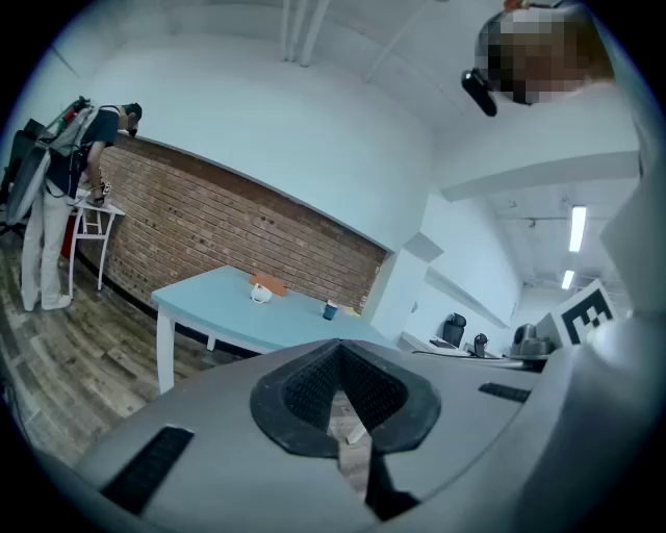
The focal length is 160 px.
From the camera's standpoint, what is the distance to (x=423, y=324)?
1.73 meters

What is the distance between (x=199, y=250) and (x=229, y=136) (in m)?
0.91

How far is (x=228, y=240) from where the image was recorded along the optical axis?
1.06 meters

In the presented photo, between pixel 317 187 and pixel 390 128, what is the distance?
3.524 feet

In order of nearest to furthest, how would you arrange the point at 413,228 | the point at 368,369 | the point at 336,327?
the point at 368,369 < the point at 336,327 < the point at 413,228

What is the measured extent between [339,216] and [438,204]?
917 mm

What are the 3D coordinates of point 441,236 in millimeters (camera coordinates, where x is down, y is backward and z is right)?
(-255, -1248, 954)

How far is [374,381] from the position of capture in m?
0.07

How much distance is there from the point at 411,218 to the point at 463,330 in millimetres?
1891

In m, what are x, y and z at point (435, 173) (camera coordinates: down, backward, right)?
(-0.978, -1.366, 1.060)

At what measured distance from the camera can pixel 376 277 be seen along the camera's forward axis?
1.47 meters

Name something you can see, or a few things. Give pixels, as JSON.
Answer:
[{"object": "person", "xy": [62, 156]}]

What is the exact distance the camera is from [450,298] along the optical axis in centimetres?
185.9

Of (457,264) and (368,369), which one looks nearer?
(368,369)

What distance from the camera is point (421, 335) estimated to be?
5.734 feet

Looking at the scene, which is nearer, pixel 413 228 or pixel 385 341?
pixel 385 341

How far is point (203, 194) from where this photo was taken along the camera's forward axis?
954 millimetres

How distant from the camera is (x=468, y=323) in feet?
6.92
